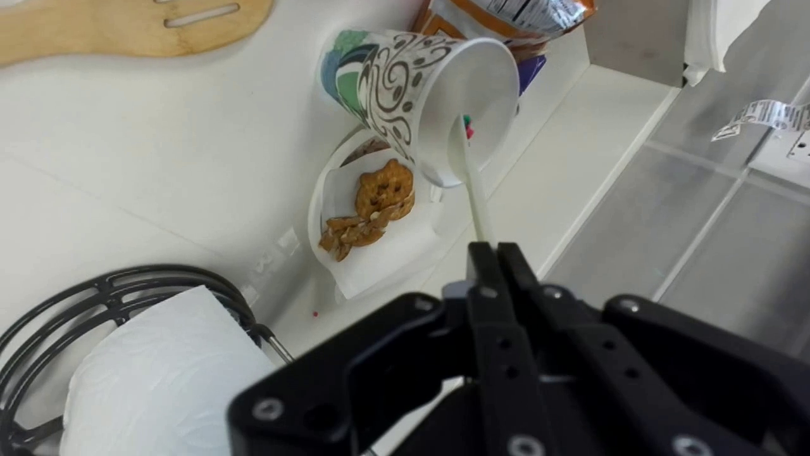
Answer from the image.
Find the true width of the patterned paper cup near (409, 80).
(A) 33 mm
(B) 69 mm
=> B
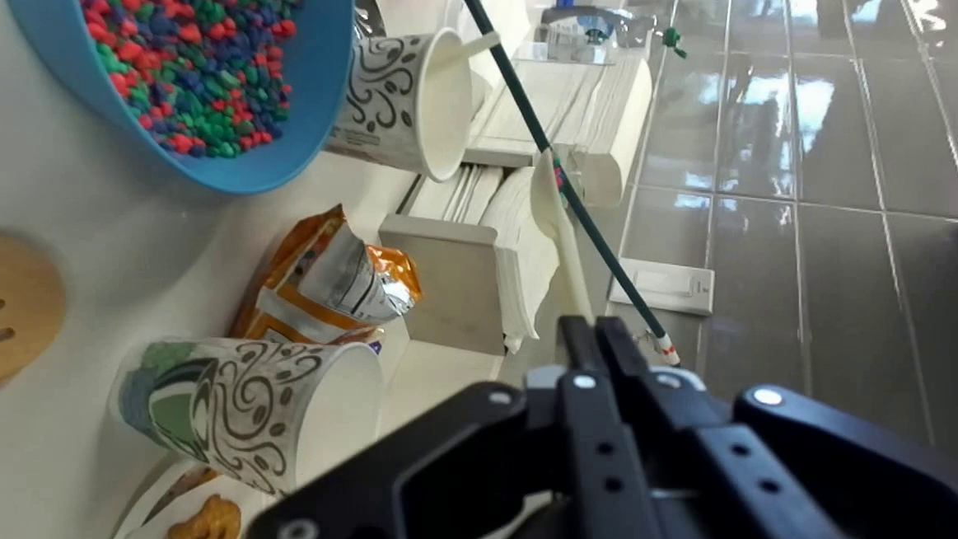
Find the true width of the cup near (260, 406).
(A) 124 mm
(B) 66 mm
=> B
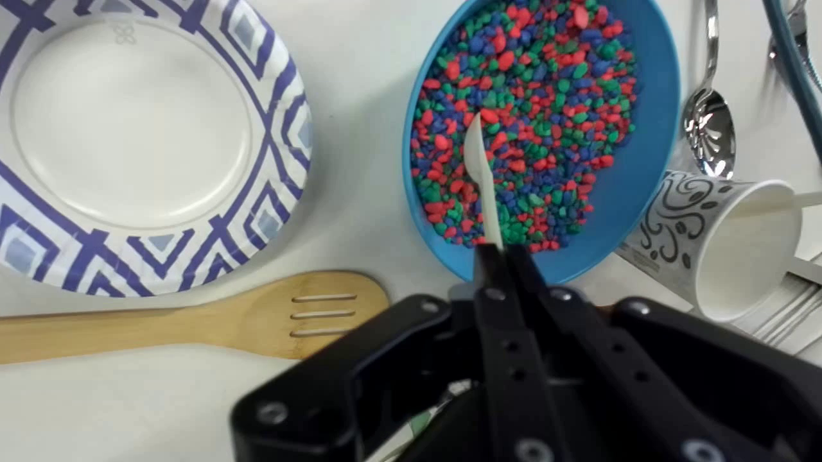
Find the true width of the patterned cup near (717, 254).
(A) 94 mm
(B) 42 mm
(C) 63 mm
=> A
